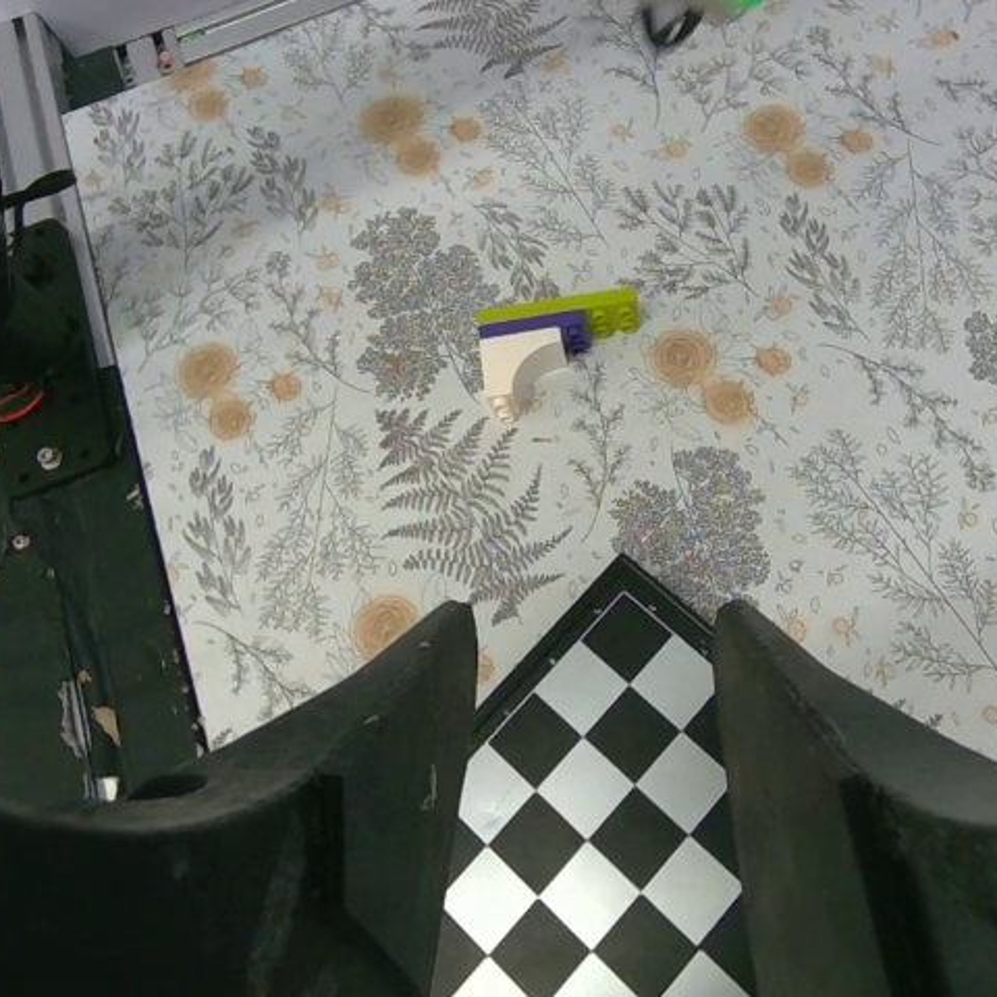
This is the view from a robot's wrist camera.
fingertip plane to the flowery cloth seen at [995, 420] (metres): 0.291
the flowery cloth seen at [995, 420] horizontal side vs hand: right
